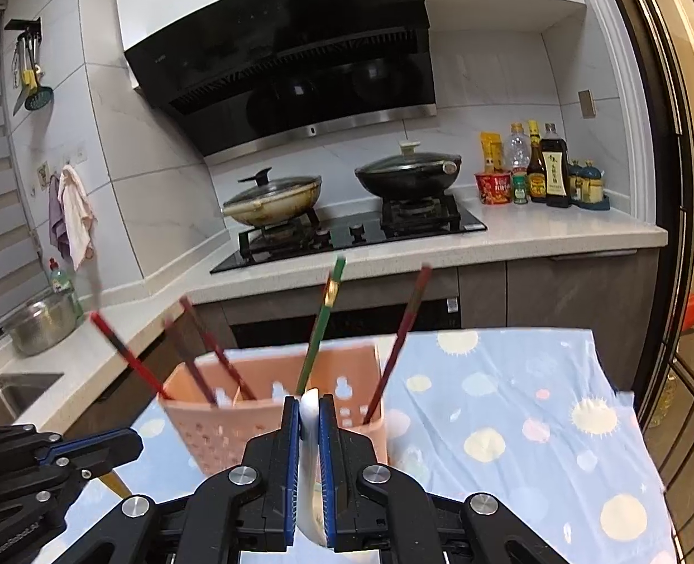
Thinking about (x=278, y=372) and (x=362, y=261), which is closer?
(x=278, y=372)

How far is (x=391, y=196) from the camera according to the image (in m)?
0.96

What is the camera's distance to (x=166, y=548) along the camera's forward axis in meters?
0.05

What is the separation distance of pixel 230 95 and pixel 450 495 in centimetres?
121.5

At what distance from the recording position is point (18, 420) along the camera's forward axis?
1.194 feet

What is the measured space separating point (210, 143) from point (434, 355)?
1.13m

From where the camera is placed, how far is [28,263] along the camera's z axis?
31.79 inches

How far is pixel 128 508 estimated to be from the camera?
0.05 metres

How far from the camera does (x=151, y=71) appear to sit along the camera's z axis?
811 mm

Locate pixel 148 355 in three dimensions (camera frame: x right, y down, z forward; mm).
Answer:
(-433, 155, 659)

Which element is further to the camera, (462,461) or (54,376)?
(54,376)

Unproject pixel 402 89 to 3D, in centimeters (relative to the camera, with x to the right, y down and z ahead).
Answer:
(20.0, -64.8, 102.7)

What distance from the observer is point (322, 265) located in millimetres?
782

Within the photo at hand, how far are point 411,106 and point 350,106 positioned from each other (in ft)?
0.69

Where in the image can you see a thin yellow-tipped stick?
(115, 481)

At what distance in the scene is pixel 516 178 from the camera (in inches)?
40.52

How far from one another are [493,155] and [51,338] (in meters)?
1.53

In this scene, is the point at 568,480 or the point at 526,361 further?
the point at 526,361
